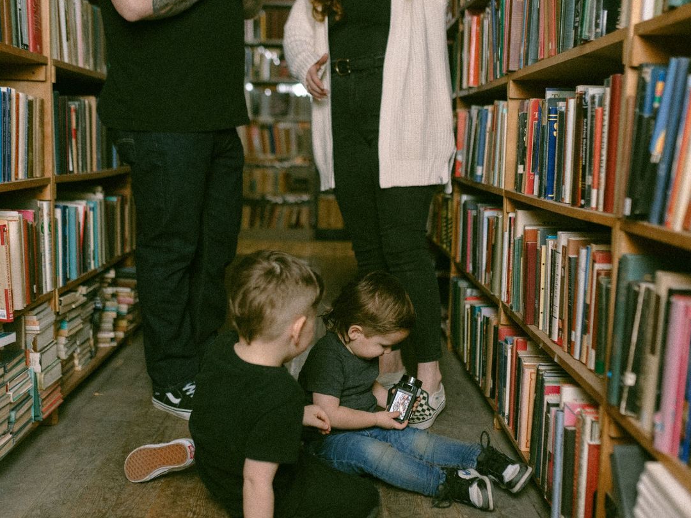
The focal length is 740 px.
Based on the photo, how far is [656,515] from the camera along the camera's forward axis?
1020 millimetres

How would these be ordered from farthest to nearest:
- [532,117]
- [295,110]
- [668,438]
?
1. [295,110]
2. [532,117]
3. [668,438]

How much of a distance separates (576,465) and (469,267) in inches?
51.9

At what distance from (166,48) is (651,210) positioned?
1.41 meters

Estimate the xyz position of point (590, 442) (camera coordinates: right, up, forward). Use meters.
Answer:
(0.45, -0.34, 1.33)

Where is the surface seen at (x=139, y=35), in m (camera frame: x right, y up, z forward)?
(-0.56, 0.60, 2.04)

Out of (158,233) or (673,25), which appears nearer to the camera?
(673,25)

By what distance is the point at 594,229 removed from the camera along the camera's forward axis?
1.86 m

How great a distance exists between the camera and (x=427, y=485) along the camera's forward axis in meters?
1.70

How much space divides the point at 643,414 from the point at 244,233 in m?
5.34

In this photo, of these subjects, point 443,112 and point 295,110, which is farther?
point 295,110

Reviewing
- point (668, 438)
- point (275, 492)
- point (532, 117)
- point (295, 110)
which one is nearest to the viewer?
point (668, 438)

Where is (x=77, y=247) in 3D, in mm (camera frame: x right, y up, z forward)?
(-880, 38, 2465)

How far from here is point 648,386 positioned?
110 cm

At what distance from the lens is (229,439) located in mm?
1456

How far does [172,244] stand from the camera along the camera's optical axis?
2134 millimetres

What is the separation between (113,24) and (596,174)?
1.36m

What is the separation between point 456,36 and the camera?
10.1 feet

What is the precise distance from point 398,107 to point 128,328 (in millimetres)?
1536

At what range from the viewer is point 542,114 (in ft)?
6.11

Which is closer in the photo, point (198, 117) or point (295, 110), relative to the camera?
point (198, 117)

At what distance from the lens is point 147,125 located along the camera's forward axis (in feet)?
6.70

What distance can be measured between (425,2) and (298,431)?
131cm
